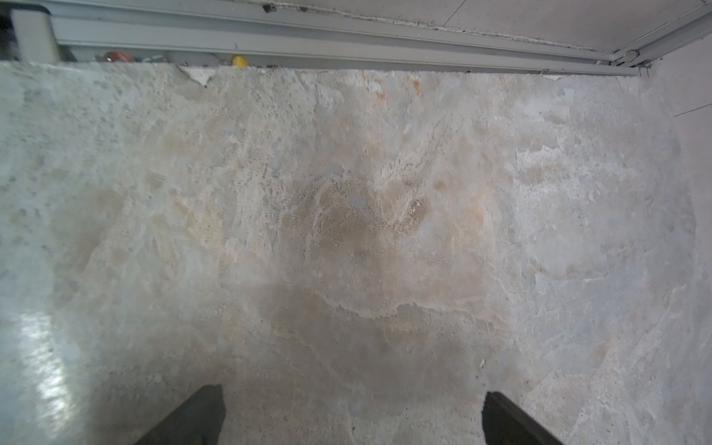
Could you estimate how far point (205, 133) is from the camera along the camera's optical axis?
0.114 m

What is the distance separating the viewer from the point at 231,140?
0.118 meters

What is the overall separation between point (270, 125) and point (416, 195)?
0.083 metres

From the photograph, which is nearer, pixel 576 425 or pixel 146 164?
pixel 146 164

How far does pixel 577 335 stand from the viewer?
0.695 feet

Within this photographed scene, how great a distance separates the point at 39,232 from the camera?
8.8cm

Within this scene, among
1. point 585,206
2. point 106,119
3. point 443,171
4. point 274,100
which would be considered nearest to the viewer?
point 106,119

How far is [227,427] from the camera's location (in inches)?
4.01

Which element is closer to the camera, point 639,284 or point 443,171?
point 443,171

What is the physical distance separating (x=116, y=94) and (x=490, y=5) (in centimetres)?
27.7

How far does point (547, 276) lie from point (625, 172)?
17.7 centimetres

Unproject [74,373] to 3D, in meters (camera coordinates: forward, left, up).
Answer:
(0.086, 0.088, -0.044)

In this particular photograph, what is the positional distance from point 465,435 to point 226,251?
0.155 m

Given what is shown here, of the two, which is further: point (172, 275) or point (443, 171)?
point (443, 171)

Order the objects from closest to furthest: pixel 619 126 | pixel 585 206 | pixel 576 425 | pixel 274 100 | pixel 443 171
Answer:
pixel 274 100, pixel 443 171, pixel 576 425, pixel 585 206, pixel 619 126

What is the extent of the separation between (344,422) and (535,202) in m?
0.190

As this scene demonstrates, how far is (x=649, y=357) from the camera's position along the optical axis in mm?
260

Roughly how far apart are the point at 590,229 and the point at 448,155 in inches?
6.48

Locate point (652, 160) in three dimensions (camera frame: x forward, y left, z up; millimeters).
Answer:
(322, -336, 66)

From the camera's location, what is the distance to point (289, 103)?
13.2 cm

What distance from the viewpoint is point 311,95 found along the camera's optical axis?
0.138 m

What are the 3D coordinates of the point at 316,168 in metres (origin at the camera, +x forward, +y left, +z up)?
(0.134, 0.019, 0.023)

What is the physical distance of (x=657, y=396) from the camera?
0.848 feet
